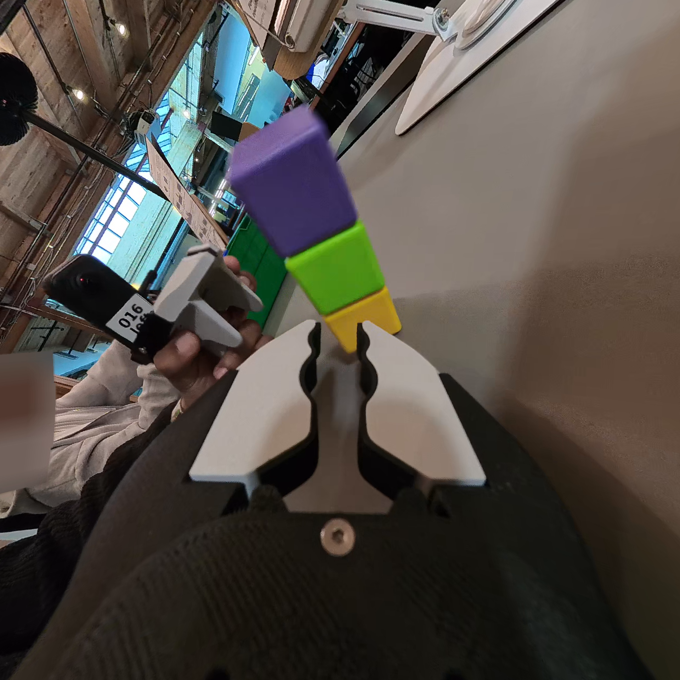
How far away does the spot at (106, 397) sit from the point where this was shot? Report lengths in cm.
103.8 centimetres
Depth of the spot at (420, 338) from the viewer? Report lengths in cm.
17.3 centimetres
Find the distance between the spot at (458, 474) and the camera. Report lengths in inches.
2.6 inches
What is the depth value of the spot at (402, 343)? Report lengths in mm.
111 millimetres
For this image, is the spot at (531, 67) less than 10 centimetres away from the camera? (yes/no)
no
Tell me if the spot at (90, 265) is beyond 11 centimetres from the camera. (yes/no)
yes
